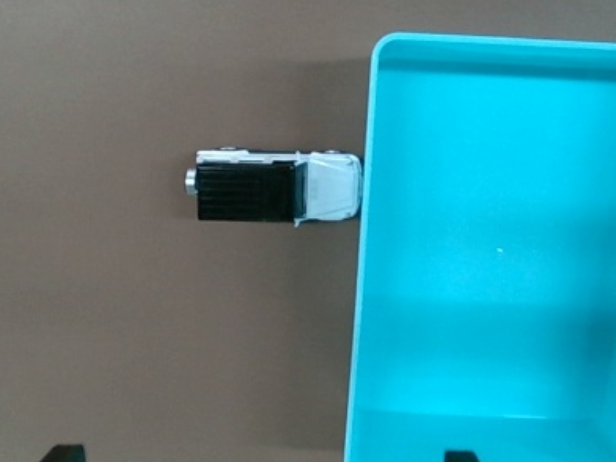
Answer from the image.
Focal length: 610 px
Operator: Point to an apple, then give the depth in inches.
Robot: not in this picture
